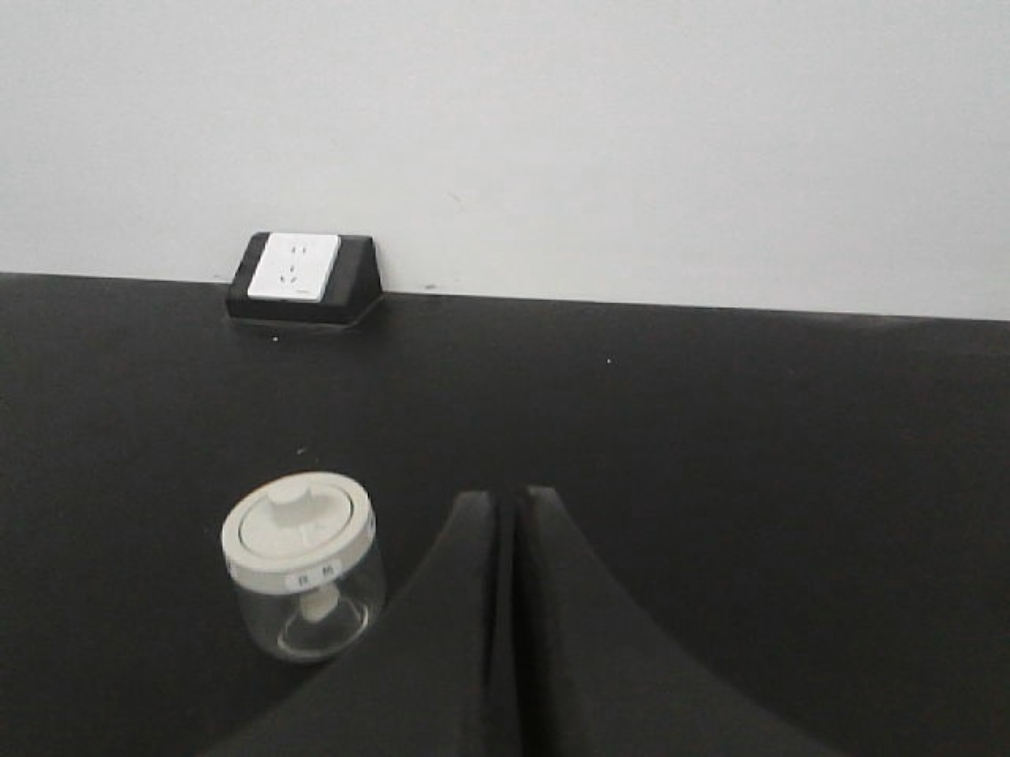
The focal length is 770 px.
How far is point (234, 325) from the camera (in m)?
0.86
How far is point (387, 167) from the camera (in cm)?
83.6
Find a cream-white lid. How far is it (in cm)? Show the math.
Pixel: (300, 532)
Opposite edges: (279, 478), (315, 586)
Apparent size = sqrt((315 - 279)^2 + (586 - 478)^2) = 114 px
Actual size ≈ 6.2 cm
Depth = focal length * actual size / apparent size = 770 * 6.2 / 114 = 41.9 cm
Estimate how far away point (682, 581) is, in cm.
48.1
